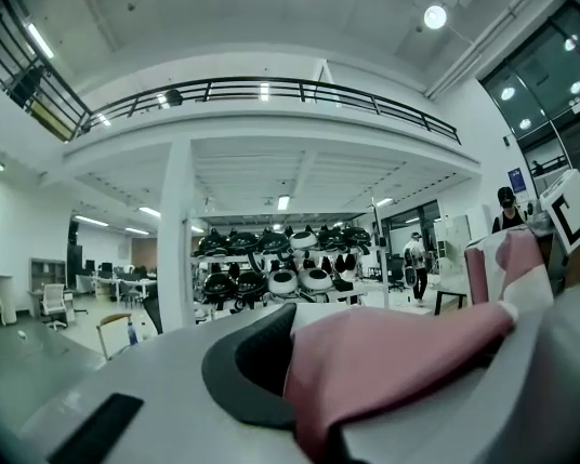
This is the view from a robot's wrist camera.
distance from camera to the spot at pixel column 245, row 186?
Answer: 3.23 metres
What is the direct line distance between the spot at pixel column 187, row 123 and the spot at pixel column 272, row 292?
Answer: 1.97 metres
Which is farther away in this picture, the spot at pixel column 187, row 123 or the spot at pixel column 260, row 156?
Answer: The spot at pixel column 260, row 156
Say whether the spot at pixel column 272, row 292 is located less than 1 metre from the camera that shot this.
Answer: No
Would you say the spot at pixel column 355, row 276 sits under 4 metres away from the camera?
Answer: Yes
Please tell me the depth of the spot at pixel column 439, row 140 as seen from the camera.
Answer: 1.84 metres
